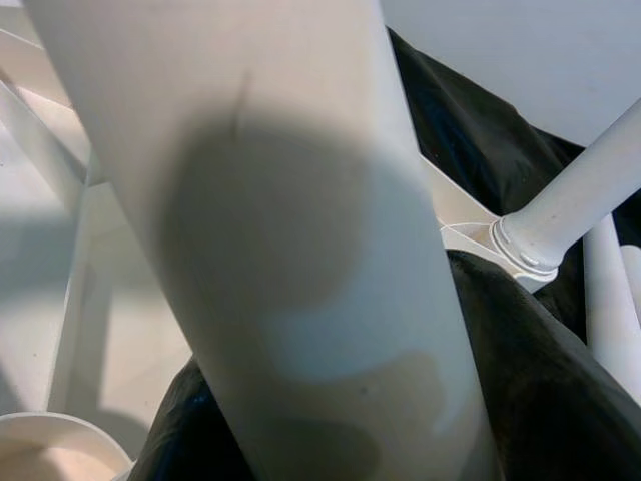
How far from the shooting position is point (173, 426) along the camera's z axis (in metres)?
0.058

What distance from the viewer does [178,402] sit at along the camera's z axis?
62mm

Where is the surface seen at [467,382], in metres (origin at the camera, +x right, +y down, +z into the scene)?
(0.022, 0.022, 0.062)

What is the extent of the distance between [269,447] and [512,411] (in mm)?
36

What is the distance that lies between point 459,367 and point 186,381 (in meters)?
0.043

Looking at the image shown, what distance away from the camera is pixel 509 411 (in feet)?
0.194

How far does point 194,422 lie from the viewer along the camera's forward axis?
2.29 inches

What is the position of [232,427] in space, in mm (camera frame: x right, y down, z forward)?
(-13, 29, 61)

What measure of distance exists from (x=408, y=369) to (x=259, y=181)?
33 mm

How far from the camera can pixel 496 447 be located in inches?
2.51

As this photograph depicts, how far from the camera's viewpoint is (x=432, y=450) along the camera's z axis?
59 millimetres

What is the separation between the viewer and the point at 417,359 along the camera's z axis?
0.057 meters

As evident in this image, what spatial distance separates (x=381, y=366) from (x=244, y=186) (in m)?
0.031

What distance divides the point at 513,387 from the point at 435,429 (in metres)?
0.013

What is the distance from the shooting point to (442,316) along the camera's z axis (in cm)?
6.0

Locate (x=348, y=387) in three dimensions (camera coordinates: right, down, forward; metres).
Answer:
(0.004, 0.021, 0.055)

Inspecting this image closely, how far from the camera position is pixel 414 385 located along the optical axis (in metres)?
0.057
